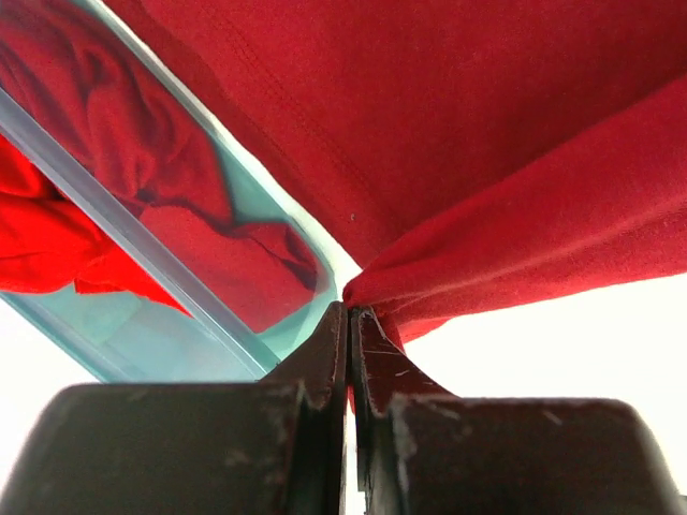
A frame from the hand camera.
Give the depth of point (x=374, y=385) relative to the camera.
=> The range from the camera to point (x=374, y=385) is 7.6 centimeters.
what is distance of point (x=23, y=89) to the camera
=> Looking through the camera, point (x=23, y=89) is about 19.0 centimeters away.
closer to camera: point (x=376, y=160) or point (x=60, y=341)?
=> Between point (x=376, y=160) and point (x=60, y=341), the one that comes first in depth is point (x=376, y=160).
